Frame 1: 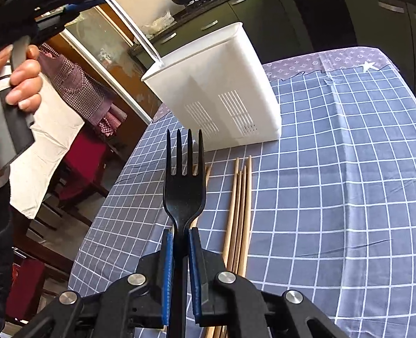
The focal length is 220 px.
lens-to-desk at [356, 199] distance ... 19.0 cm
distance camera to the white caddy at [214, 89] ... 25.1 cm
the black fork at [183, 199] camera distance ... 12.9 cm
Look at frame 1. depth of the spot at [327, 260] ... 17.1 cm
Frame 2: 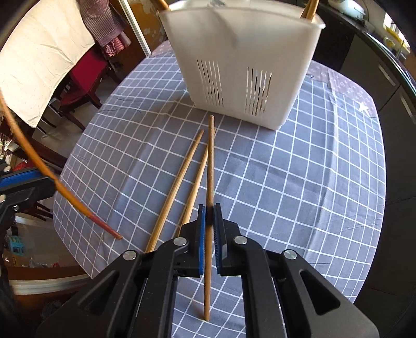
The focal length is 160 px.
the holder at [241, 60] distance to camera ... 11.6 cm
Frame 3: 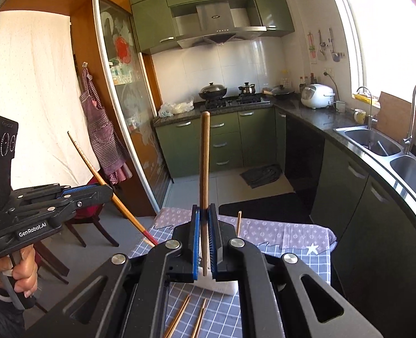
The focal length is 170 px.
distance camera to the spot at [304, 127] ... 108.7 cm
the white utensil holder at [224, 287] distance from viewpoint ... 29.5 cm
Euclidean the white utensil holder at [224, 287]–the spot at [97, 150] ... 129.3 cm
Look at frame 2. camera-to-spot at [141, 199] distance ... 20.0 cm
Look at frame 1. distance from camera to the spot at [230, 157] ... 32.5 cm
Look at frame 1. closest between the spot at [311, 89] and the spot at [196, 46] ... the spot at [196, 46]
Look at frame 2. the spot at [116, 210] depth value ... 19.9 cm
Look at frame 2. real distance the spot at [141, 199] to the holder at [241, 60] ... 20.0 cm
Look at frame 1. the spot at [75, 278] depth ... 32.5 cm
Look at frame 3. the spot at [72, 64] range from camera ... 83.3 cm
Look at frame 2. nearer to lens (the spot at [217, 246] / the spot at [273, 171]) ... the spot at [217, 246]
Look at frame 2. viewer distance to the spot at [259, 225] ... 16.9 cm
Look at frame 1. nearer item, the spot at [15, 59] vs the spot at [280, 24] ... the spot at [15, 59]
